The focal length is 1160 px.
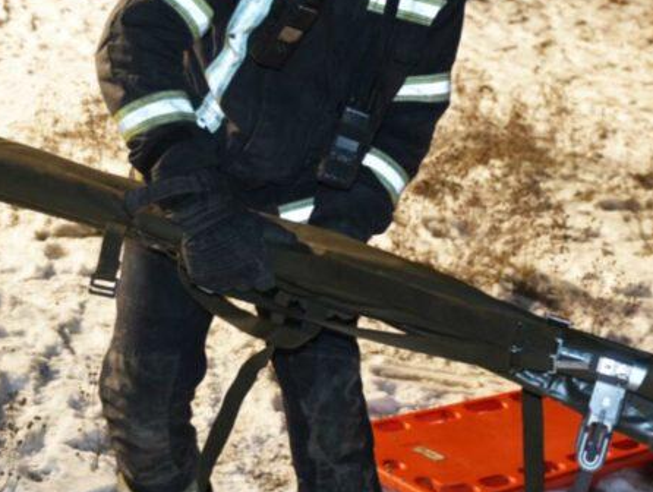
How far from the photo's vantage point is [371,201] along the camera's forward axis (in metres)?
3.06

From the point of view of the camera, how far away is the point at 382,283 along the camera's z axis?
2478 millimetres

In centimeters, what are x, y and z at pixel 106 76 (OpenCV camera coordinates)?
(-52, -40, 273)

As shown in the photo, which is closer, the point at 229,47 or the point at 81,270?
the point at 229,47

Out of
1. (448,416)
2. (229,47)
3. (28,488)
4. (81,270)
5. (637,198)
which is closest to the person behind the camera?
(229,47)

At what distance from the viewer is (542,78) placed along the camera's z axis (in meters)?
9.27

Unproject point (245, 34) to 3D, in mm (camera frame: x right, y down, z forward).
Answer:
(-196, -512, 2782)

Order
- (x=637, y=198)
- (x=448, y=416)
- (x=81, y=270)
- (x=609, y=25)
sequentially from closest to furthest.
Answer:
(x=448, y=416), (x=81, y=270), (x=637, y=198), (x=609, y=25)

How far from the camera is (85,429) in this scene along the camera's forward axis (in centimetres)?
425

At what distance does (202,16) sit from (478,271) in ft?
10.9

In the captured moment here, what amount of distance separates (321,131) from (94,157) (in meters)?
3.86

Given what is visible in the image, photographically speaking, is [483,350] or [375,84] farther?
[375,84]

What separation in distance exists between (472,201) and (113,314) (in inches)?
92.7

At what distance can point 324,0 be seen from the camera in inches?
109

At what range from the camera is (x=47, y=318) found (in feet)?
16.4

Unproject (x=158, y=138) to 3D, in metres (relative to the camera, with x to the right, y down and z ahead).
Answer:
(-0.38, -0.25, 2.67)

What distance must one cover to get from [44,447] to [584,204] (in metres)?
3.90

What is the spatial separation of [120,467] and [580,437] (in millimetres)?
1385

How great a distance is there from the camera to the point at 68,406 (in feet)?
14.4

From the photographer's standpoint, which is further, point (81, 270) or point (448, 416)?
point (81, 270)

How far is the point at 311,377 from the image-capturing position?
9.53 feet

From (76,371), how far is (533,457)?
2426 millimetres

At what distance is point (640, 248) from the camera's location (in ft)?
20.9
